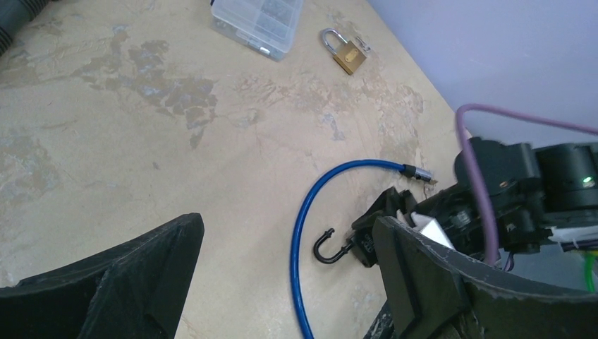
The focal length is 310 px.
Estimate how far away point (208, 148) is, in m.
0.426
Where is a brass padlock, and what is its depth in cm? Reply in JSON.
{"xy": [350, 56], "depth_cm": 60.8}
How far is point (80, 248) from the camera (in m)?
0.322
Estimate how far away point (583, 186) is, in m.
0.287
